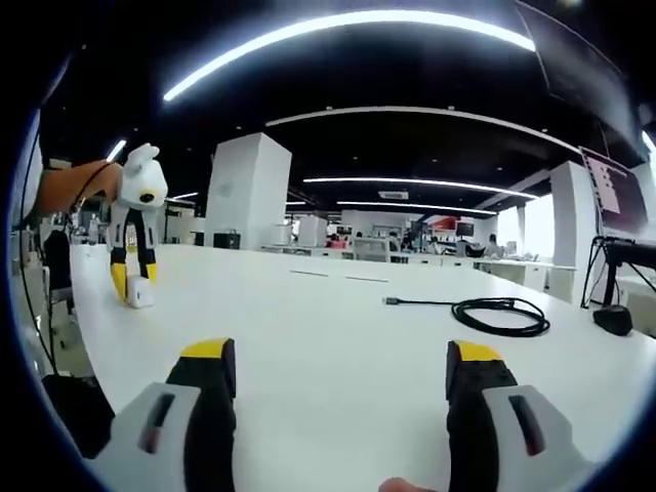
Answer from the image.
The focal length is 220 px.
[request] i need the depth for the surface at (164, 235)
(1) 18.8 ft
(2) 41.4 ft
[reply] (1)
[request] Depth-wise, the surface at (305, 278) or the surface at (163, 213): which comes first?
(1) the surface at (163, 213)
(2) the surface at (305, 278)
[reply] (2)
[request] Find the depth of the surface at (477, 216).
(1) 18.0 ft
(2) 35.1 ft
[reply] (1)
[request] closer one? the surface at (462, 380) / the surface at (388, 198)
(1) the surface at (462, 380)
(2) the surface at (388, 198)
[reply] (1)
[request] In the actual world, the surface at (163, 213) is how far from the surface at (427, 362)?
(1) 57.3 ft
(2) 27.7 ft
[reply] (2)
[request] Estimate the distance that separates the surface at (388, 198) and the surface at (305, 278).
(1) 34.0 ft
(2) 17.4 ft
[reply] (2)
